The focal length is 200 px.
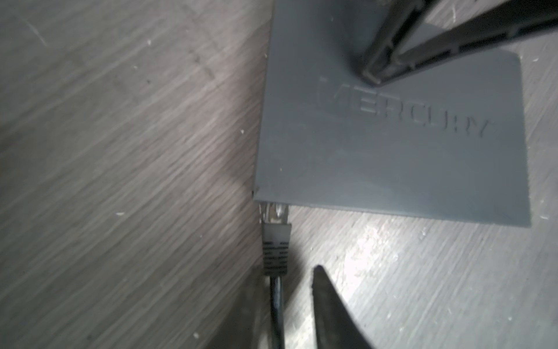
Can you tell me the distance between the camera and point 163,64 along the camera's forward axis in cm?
10.1

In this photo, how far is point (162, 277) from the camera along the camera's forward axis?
91 millimetres

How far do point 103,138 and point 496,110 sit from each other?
0.729 ft

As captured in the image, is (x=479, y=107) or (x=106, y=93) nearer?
(x=106, y=93)

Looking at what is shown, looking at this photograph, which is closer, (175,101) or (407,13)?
(407,13)

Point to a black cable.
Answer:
(277,311)

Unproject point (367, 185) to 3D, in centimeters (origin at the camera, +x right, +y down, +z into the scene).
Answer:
(4.0, 0.9, 9.6)

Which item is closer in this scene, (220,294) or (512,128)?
(220,294)

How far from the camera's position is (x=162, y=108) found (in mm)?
99

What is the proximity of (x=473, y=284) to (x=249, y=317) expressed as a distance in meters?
0.152

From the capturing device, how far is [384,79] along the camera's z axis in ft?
0.321

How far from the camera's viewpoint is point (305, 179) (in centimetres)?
8.9

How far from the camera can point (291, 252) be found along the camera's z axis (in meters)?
0.105

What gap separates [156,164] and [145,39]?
0.199 feet

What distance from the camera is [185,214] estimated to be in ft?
0.314

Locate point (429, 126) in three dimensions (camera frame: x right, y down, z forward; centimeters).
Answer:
(8.0, -2.1, 10.9)

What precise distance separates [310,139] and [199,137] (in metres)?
0.057

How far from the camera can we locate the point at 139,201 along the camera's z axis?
92mm
